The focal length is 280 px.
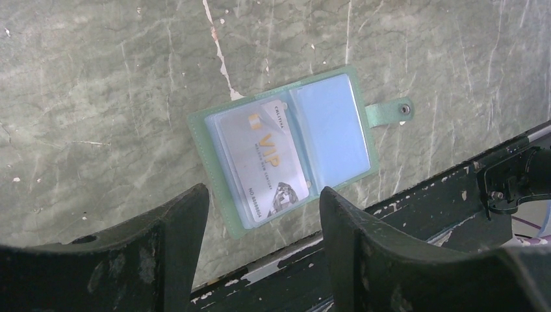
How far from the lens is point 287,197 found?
231 millimetres

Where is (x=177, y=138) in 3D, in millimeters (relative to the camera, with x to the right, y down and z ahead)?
(-73, -14, 209)

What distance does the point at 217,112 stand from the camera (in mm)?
219

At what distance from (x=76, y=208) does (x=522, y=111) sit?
0.518 meters

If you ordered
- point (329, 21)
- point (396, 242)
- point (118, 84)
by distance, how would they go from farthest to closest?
1. point (329, 21)
2. point (118, 84)
3. point (396, 242)

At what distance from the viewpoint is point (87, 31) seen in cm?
18.3

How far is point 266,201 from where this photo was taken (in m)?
0.222

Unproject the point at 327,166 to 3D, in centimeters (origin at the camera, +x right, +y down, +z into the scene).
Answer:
(4.6, 0.7, 24.9)

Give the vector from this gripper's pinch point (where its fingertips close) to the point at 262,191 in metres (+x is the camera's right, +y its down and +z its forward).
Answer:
(-0.004, 0.009, 0.072)

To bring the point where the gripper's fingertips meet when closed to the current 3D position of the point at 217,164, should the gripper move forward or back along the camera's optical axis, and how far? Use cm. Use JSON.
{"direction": "forward", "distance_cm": 7.0}

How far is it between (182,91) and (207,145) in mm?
45

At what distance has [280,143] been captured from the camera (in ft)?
0.742

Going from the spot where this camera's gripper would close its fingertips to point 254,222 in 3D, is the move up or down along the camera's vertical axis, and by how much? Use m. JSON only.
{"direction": "down", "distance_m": 0.033}

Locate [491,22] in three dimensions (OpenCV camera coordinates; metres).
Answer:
(0.270, -0.168, 0.345)

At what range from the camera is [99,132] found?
0.189m

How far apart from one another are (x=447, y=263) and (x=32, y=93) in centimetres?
22.9

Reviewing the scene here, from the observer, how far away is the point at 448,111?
0.321 meters

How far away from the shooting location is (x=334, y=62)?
0.258m

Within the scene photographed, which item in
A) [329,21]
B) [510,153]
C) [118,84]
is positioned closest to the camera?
[118,84]

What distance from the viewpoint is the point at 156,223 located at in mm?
90

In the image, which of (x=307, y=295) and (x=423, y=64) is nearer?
(x=307, y=295)

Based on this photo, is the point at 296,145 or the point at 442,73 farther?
the point at 442,73

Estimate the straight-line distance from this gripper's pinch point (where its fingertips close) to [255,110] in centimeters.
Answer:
8.6

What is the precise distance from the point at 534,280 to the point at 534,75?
501mm

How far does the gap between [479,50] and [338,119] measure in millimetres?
232

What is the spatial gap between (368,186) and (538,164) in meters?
0.245

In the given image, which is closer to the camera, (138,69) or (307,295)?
(138,69)
